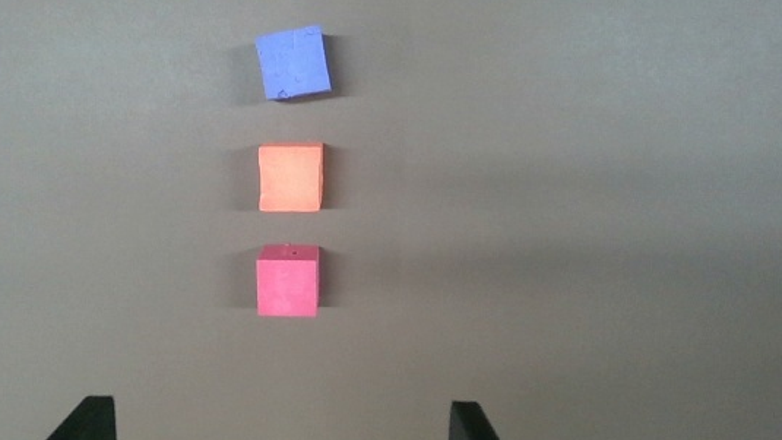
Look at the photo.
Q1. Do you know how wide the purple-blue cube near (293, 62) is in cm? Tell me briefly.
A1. Somewhere near 6.1 cm.

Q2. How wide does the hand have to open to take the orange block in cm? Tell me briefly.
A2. Close to 6.2 cm.

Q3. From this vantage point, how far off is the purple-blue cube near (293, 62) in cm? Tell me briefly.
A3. Somewhere near 52.6 cm.

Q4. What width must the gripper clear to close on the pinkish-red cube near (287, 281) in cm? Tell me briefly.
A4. It measures about 6.3 cm.

